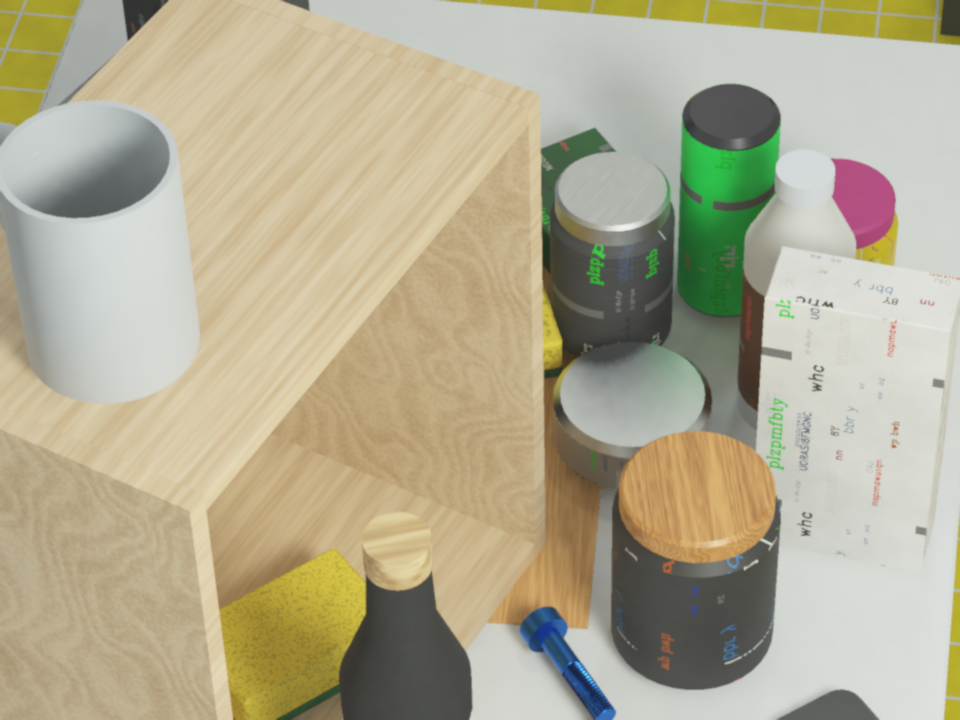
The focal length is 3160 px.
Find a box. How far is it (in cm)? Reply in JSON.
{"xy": [856, 403], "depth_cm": 156.4}
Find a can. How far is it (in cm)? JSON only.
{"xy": [624, 406], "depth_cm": 167.7}
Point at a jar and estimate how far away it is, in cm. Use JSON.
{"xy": [612, 252], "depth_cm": 168.1}
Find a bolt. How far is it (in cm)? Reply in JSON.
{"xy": [551, 641], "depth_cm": 159.3}
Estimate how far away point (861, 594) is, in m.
1.631
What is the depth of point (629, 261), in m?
1.684
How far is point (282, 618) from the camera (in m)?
1.571
